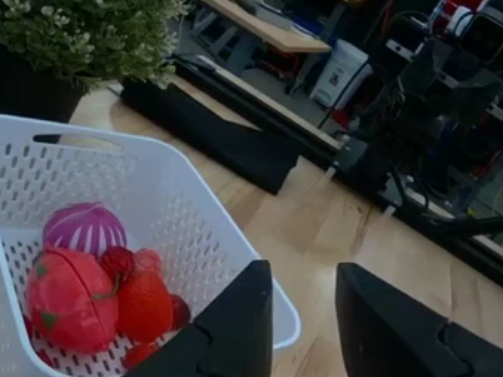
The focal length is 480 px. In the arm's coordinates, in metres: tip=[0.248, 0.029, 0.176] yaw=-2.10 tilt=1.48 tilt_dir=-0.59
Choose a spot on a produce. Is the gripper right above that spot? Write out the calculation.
Produce: at (86, 297)
Spot straight below the gripper: below the image
Error right in the image: about -0.045 m
Error up in the image: about 0.122 m
Image right, in the arm's axes = (cos(yaw), sin(yaw)) = (cos(-2.10), sin(-2.10)) = (-0.505, -0.863)
Image up, in the arm's axes = (-sin(yaw), cos(yaw)) = (0.863, -0.505)
Move = error right * image right + error up * image up = -0.045 * (-0.505, -0.863) + 0.122 * (0.863, -0.505) = (0.128, -0.023) m
Target = tip + move = (0.248, 0.029) + (0.128, -0.023) = (0.376, 0.006) m
Length of the move = sqrt(0.128^2 + (-0.023)^2) = 0.130 m
Lined up (within 0.02 m)? 0.130 >= 0.02, so no
